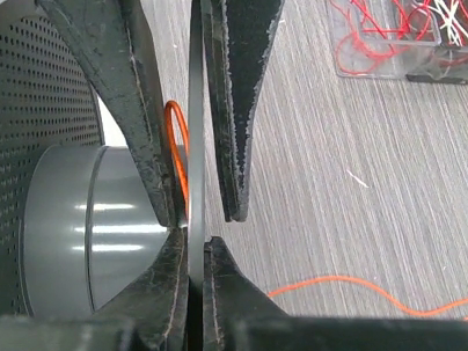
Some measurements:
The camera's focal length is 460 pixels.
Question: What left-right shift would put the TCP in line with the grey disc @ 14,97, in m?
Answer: left: 0.064

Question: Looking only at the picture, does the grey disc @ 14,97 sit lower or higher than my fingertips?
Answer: higher

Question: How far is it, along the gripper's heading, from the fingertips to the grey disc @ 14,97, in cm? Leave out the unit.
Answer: 4.2

